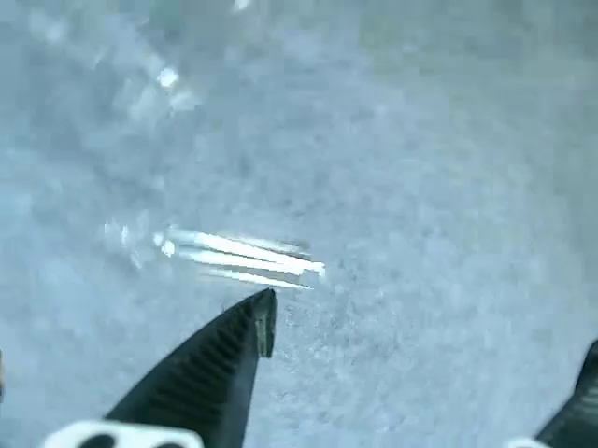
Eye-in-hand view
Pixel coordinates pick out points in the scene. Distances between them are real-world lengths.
The vector from the spot at pixel (17, 361) to the spot at pixel (439, 384) has a length of 27.2 cm.
The vector from the spot at pixel (216, 335) to the spot at pixel (540, 222) has a length of 23.1 cm.
The vector from the spot at pixel (109, 389) to the spot at pixel (457, 306) has a length of 22.8 cm.
Along the camera's viewing axis, the spot at pixel (457, 306) is 27.6 cm out.
Measured from the camera, the spot at pixel (439, 384) is 29.9 cm away.
The nearer to the camera, of the spot at pixel (540, 222) and the spot at pixel (216, 335), is the spot at pixel (216, 335).
Along the camera's viewing axis, the spot at pixel (88, 420) is 27.1 cm out.
